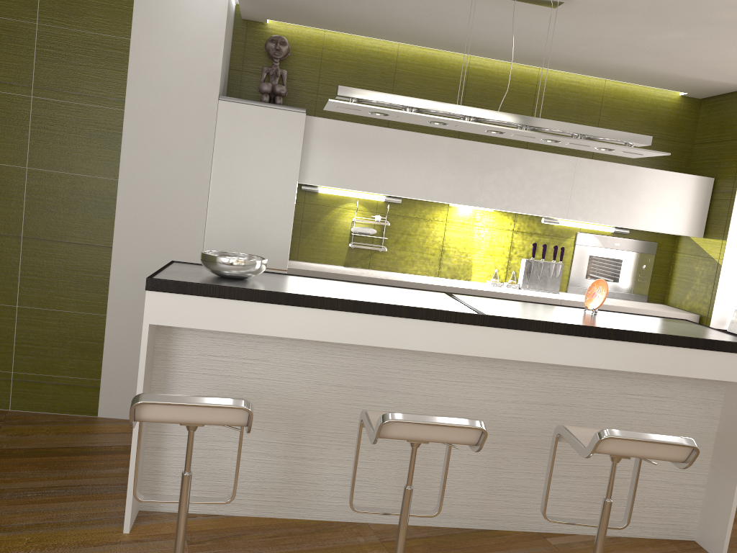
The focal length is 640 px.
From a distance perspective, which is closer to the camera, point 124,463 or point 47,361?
point 124,463

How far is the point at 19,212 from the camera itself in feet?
12.5

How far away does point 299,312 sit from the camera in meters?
2.77

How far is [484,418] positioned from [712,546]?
1.40 metres

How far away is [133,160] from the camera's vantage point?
386cm

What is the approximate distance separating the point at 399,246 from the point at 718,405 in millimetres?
2251

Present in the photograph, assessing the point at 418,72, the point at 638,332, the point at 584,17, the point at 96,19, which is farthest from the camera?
the point at 418,72

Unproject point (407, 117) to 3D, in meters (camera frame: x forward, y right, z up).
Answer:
(3.01, 0.18, 0.75)

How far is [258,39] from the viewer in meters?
4.32

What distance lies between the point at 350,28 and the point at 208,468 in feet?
9.34

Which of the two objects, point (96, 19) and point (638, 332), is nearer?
point (638, 332)

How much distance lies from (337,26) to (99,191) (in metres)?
1.83

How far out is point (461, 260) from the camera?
473cm

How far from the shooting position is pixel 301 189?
4488 mm

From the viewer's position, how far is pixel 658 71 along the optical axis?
421 centimetres

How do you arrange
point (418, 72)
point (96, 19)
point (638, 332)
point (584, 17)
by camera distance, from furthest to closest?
point (418, 72) → point (96, 19) → point (584, 17) → point (638, 332)

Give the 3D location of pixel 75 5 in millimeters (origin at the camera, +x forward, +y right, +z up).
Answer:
(3702, -1701, 1572)

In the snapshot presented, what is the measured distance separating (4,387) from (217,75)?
2.32 metres

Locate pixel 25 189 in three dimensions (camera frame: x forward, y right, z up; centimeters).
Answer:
(380, -204, 52)

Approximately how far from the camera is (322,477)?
3100 millimetres

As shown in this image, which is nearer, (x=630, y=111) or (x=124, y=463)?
(x=124, y=463)

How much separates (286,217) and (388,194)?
0.70 m

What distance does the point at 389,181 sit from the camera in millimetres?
4236
